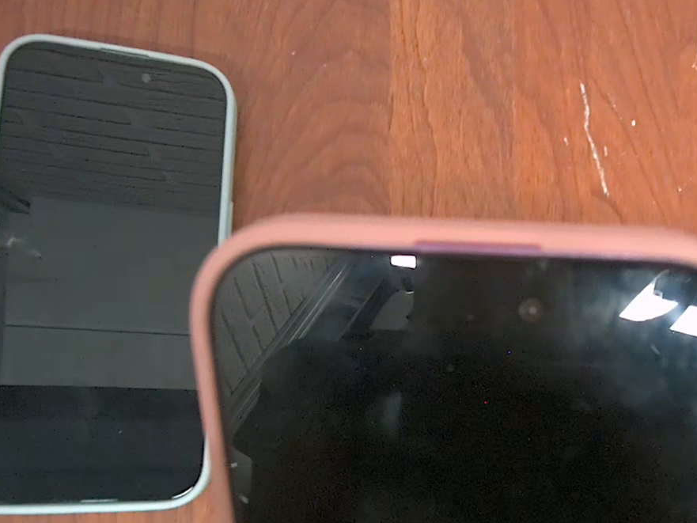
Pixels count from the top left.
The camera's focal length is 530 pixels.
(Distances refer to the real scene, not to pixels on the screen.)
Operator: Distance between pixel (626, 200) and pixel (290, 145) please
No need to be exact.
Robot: 15 centimeters
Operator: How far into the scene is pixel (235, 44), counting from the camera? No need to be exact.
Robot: 24 centimeters
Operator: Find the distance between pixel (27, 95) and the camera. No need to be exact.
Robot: 22 centimeters
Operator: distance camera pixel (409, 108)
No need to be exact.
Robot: 23 centimeters
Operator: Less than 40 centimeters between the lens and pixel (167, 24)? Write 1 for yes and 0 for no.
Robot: 1
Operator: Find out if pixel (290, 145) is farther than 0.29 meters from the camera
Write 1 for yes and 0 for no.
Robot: 0
